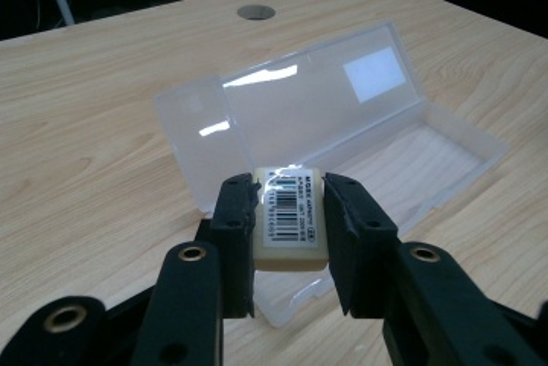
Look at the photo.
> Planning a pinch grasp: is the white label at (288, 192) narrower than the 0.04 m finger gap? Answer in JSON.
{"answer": true}
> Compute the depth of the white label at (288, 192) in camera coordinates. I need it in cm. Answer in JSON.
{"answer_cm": 10.8}
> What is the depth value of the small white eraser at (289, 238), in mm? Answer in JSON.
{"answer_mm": 95}
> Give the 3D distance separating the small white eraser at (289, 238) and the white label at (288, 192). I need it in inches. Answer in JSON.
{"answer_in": 0.7}
